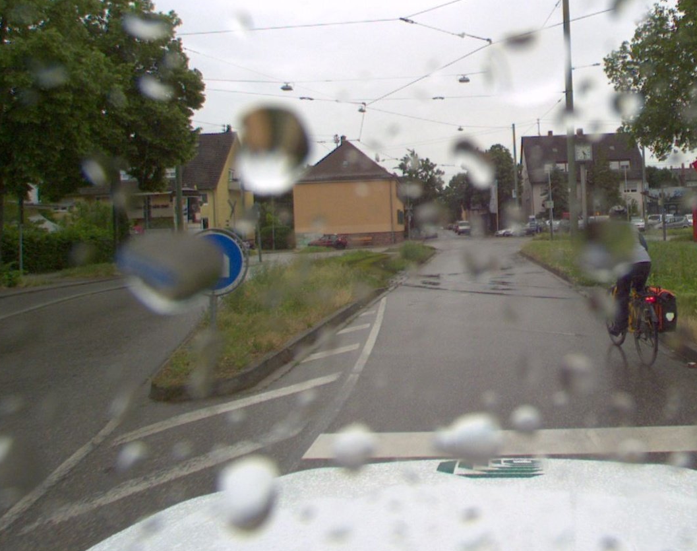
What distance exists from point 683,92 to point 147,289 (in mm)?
31033

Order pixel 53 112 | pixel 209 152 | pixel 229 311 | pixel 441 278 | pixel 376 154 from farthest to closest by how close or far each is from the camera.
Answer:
pixel 209 152 > pixel 376 154 > pixel 53 112 > pixel 441 278 > pixel 229 311

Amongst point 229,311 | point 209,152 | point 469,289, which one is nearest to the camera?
point 229,311

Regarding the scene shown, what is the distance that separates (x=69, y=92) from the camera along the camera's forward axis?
21608 mm

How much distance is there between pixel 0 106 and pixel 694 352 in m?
22.4

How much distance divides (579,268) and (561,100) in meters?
11.2

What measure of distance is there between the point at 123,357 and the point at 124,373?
0.47ft

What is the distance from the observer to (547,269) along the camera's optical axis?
19439 millimetres

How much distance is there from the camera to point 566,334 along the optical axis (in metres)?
8.02

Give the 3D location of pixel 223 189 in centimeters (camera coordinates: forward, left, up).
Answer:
(7372, 1257, 960)

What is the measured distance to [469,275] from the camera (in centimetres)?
1857

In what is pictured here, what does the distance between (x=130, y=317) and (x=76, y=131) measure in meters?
18.0

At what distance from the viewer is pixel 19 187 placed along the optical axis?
75.6 ft

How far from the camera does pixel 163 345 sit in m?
6.98

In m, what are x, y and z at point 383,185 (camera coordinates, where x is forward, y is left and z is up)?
(65.24, -4.13, 9.17)

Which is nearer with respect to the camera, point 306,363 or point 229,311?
point 306,363

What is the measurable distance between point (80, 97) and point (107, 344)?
17.4 metres

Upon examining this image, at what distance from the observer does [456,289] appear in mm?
14652

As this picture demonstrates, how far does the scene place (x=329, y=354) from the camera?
7.02m

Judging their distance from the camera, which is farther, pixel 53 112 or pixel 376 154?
pixel 376 154

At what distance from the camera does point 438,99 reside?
70.2 ft

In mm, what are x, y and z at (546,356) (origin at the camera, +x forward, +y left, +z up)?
(6927, -2251, -892)

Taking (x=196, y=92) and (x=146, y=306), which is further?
(x=196, y=92)
